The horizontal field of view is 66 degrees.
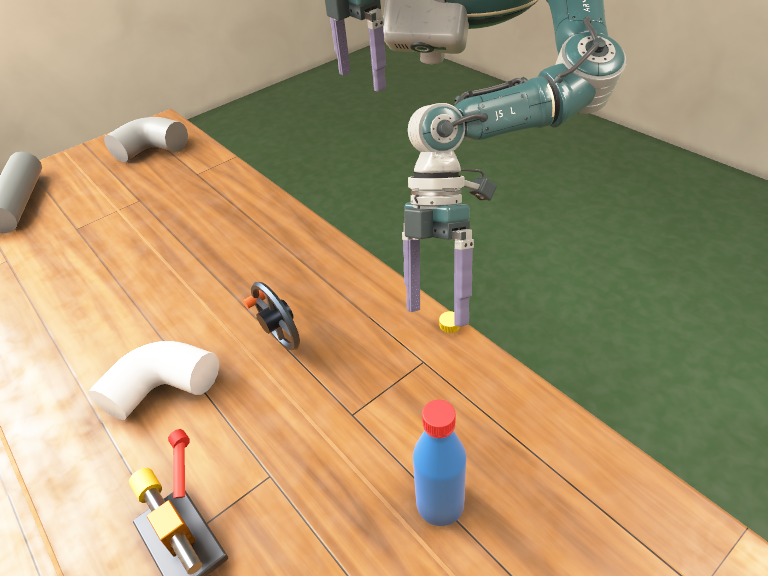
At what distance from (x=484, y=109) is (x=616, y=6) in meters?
2.26

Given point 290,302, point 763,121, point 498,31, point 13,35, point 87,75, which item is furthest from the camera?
point 498,31

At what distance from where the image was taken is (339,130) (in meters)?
2.96

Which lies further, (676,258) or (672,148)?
(672,148)

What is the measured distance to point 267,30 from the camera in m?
3.21

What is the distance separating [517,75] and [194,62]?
5.569ft

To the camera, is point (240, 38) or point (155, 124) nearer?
point (155, 124)

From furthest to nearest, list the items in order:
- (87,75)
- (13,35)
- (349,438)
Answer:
(87,75) > (13,35) > (349,438)

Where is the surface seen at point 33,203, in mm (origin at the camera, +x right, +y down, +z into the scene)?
(-780, -188, 1305)

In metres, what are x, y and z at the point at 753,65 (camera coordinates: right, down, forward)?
(1.405, -0.846, 2.231)

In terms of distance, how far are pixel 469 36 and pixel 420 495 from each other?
10.102 feet

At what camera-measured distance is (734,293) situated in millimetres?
1967

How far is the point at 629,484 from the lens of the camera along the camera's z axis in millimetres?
738

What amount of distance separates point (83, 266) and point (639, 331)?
62.85 inches

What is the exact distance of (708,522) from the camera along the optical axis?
27.47 inches

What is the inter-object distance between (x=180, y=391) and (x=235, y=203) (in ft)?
1.60

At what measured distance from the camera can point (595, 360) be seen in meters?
1.81

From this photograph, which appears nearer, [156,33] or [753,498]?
[753,498]

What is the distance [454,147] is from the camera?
704mm

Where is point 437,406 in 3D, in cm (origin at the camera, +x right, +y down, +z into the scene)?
(5.5, 12.2, 60.4)

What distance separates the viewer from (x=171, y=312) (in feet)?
3.35

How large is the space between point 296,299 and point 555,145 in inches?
80.66

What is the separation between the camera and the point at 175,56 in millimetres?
2961
